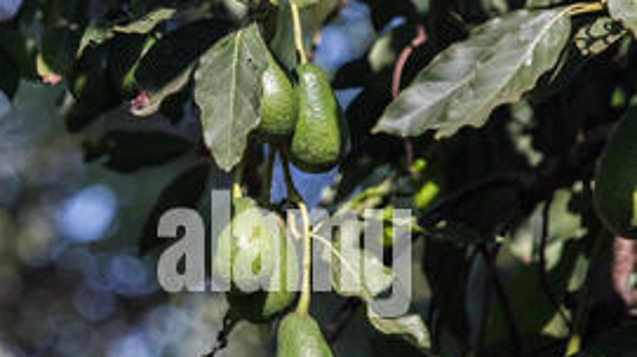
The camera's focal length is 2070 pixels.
Report the longest visible dimension of the green leaf at (480, 73).
[A] 0.19 meters
[B] 0.33 meters
[A]
Next: overall length of the avocado stem at (306, 261).
[A] 0.10 meters
[B] 0.06 meters
[A]
How much distance separates the camera from the green leaf at (480, 73)?
[A] 1.20 meters
[B] 1.73 meters
[C] 0.83 meters
[B]
What's the distance between the green leaf at (480, 73) and the avocado stem at (306, 261)?
[A] 0.22 meters
[B] 0.10 meters
[A]
